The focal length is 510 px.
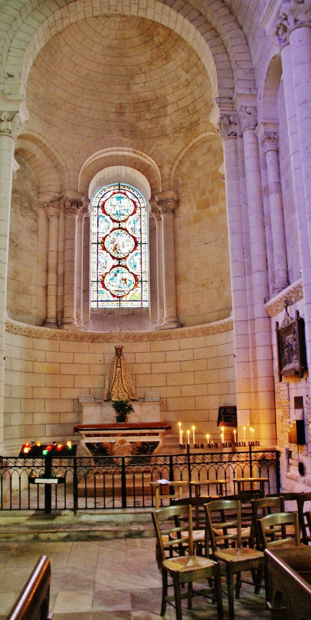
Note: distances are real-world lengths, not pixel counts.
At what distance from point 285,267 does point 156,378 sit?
6435mm

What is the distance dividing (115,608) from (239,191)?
10581mm

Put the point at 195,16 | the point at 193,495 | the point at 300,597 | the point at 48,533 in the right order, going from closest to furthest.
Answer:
the point at 300,597
the point at 48,533
the point at 193,495
the point at 195,16

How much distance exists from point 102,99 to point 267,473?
13837 mm

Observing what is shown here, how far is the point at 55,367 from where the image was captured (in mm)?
16050

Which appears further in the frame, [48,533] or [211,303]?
[211,303]

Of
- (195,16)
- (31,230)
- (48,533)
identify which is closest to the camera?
(48,533)

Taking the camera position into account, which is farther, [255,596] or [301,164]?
[301,164]

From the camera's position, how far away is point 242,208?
13.4 meters

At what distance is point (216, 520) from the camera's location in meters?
8.19

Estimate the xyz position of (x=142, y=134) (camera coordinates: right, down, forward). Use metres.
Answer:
(-0.48, -6.36, 18.47)

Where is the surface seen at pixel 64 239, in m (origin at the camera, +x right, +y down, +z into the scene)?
(-3.13, -2.43, 17.46)

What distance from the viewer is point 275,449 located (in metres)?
11.2

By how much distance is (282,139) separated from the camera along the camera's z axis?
12.4 meters

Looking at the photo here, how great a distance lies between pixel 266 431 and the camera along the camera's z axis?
1190cm

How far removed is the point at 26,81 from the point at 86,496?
449 inches

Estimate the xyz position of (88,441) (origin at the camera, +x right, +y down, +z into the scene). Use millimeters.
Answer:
(-1707, 3342, 12908)

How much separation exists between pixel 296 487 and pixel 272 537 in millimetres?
3994

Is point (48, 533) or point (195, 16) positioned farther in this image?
point (195, 16)

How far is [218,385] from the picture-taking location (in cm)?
1559

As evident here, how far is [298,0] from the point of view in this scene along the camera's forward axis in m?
9.40

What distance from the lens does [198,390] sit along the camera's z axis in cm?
1598

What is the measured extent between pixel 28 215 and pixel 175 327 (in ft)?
20.5
